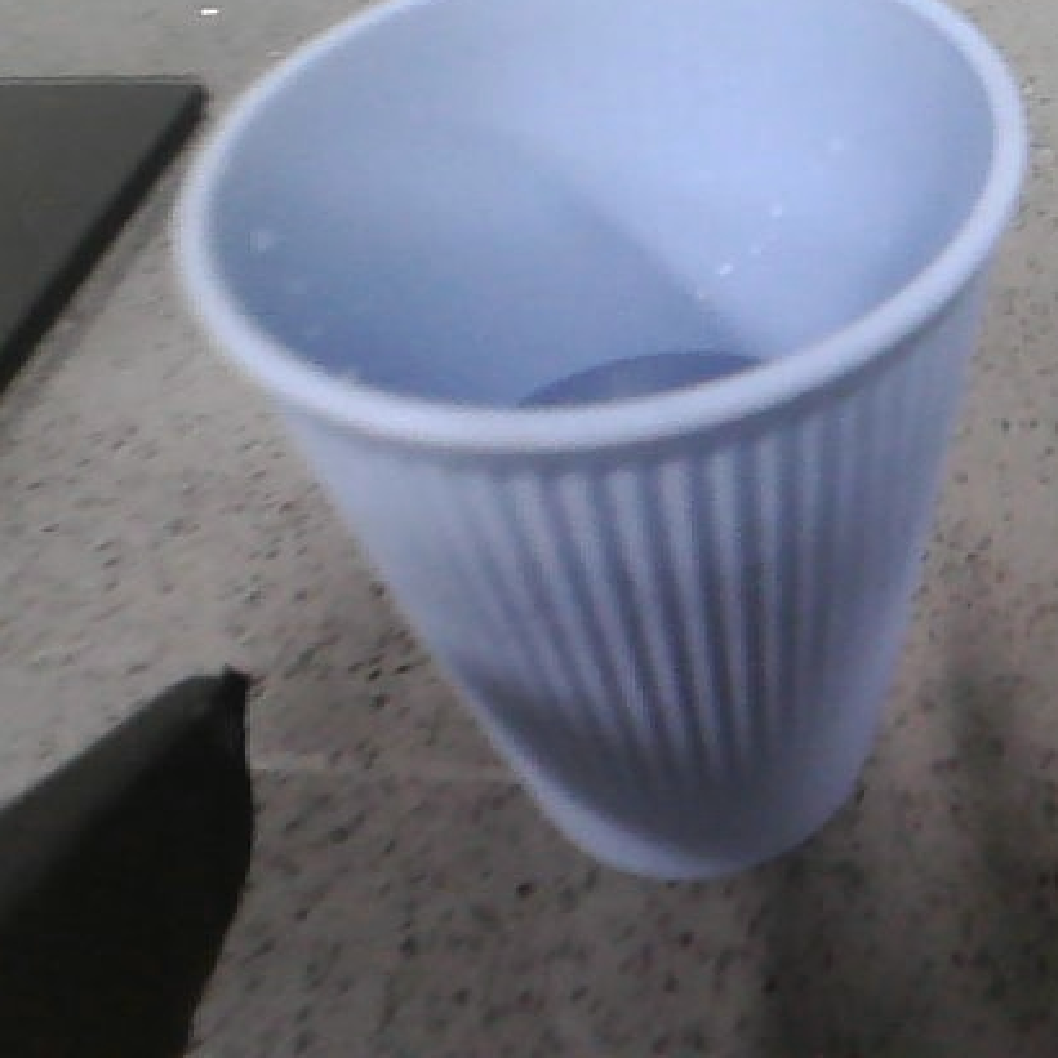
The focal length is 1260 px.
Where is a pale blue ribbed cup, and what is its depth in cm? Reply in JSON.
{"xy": [592, 251], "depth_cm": 17.5}
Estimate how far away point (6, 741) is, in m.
0.206
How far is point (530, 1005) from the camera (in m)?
0.169
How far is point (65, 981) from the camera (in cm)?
7.6
